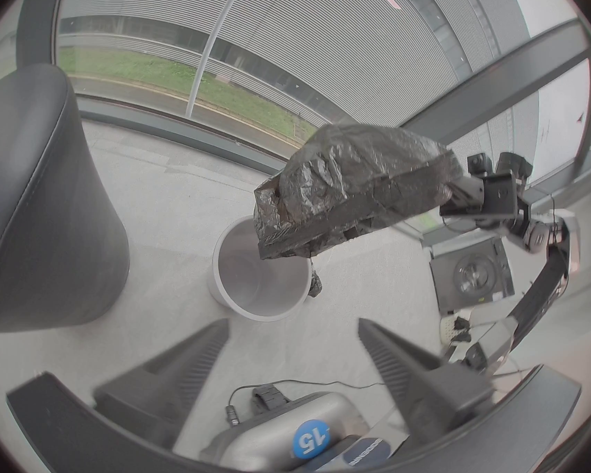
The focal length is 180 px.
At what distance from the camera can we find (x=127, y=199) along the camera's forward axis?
40.9 centimetres

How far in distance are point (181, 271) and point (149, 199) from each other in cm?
24.7

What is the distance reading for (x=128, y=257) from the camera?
1.131 ft

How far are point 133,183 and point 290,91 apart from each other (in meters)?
0.592

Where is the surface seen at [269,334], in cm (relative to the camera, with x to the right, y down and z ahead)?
(-8.3, 32.4, 55.3)

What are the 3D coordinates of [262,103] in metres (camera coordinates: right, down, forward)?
(-0.114, -0.465, 0.534)

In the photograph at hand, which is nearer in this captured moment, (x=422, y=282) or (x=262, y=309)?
(x=262, y=309)

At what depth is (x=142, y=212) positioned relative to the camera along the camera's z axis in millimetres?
430

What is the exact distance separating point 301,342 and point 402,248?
121.1cm

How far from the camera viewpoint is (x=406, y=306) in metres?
1.161

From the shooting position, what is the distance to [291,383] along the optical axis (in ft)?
1.731

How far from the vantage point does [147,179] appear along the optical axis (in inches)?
18.15

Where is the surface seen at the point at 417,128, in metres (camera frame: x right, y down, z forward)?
(0.482, -0.418, 0.557)

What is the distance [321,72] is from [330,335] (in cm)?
96.0

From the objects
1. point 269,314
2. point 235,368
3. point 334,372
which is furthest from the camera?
point 334,372

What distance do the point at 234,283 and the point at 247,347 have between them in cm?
20.6

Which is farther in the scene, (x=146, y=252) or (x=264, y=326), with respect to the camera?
(x=264, y=326)

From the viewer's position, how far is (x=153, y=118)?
0.470 metres

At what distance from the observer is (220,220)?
0.580 metres

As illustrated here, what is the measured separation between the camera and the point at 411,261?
4.694 ft

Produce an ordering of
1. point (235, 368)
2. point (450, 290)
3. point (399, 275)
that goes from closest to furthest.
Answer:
point (235, 368) < point (399, 275) < point (450, 290)

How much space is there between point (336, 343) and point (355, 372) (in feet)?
0.694
